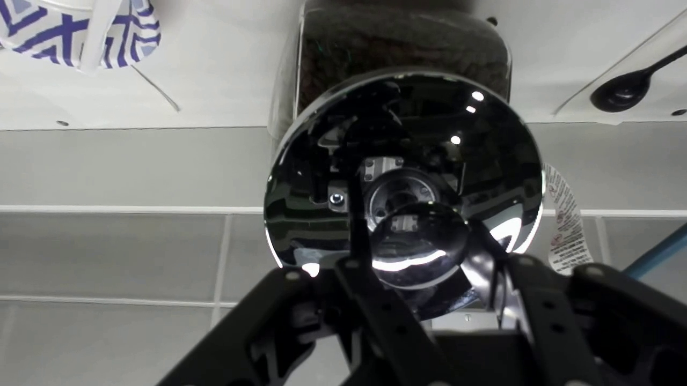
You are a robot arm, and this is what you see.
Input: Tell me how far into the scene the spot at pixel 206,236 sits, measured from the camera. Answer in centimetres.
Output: about 43.7 centimetres
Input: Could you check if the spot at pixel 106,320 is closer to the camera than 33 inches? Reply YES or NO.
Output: YES
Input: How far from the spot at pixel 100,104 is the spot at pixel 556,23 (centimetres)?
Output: about 44.4 centimetres
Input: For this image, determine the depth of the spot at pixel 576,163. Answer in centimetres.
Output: about 42.3 centimetres
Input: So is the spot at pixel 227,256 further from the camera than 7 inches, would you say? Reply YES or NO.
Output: YES
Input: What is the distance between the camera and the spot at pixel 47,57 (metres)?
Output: about 0.302 metres
